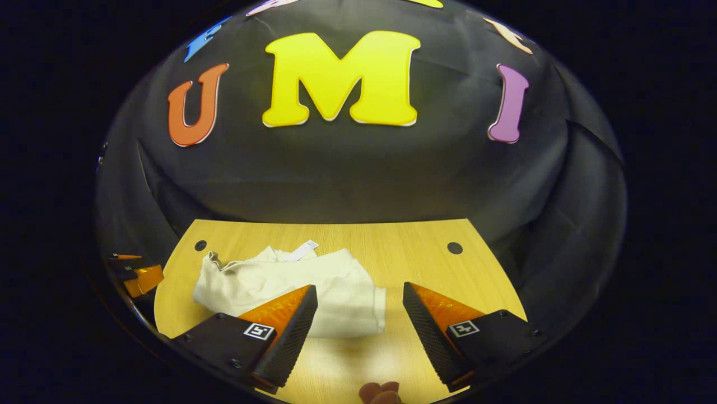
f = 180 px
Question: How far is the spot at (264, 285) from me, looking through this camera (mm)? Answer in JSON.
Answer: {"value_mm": 355}

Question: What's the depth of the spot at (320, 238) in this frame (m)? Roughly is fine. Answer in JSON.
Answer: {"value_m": 0.54}

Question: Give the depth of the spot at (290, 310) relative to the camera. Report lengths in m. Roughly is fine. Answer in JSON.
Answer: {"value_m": 0.10}

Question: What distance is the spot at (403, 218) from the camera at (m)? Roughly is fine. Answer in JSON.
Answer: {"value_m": 0.60}

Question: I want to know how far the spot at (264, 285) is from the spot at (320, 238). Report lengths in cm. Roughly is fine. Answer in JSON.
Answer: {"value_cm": 24}

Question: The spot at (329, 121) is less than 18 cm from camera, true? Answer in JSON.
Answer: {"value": false}

